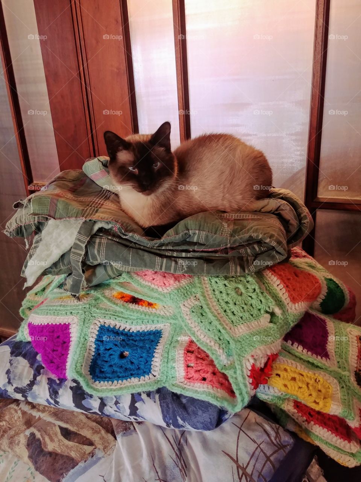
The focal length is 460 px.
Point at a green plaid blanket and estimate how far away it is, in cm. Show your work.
Location: (143, 250)
Opposite edges: (8, 224), (300, 241)
Span in the image = sqrt((300 - 8)**2 + (241 - 224)**2) = 292 px
Physical span ~ 45.7 cm
Distance = focal length * physical span / span in the image = 460 * 45.7 / 292 = 72.0 cm
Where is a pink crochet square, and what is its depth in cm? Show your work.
Location: (204, 369)
Opposite edges: (184, 350), (234, 397)
Span in the image = sqrt((234 - 184)**2 + (397 - 350)**2) = 69 px
Physical span ~ 9.7 cm
Distance = focal length * physical span / span in the image = 460 * 9.7 / 69 = 64.7 cm
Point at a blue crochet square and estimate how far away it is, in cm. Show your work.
Location: (123, 353)
Opposite edges: (90, 366), (161, 336)
Span in the image = sqrt((161 - 90)**2 + (366 - 336)**2) = 77 px
Physical span ~ 11.7 cm
Distance = focal length * physical span / span in the image = 460 * 11.7 / 77 = 69.9 cm
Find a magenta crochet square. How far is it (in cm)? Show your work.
Location: (52, 345)
Opposite edges: (44, 324), (64, 378)
Span in the image = sqrt((64 - 44)**2 + (378 - 324)**2) = 58 px
Physical span ~ 9.1 cm
Distance = focal length * physical span / span in the image = 460 * 9.1 / 58 = 72.2 cm
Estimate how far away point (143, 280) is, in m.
0.728
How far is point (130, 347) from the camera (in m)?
0.697
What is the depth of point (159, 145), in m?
0.816
